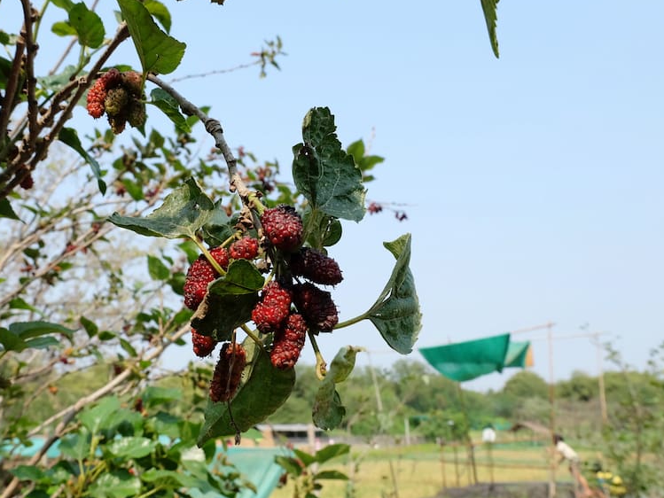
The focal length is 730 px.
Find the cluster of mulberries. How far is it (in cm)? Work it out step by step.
Location: (117, 99)
Edges: (97, 79), (144, 124)
Span in the image = √((144 - 97)² + (124 - 79)²) = 65 px
Real span ≈ 3.2 cm
Depth = focal length × real span / span in the image = 730 × 3.2 / 65 = 35.9 cm
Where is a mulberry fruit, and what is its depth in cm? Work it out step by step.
Location: (228, 373)
Edges: (218, 400), (237, 345)
Span in the image = √((237 - 218)² + (400 - 345)²) = 58 px
Real span ≈ 2.4 cm
Depth = focal length × real span / span in the image = 730 × 2.4 / 58 = 30.2 cm
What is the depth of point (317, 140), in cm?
28.5
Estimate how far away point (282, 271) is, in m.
0.28
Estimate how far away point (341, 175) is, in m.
0.29
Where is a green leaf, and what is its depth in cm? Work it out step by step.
Location: (398, 301)
Edges: (397, 351), (402, 236)
Span in the image = √((402 - 397)² + (351 - 236)²) = 115 px
Real span ≈ 4.7 cm
Depth = focal length × real span / span in the image = 730 × 4.7 / 115 = 29.8 cm
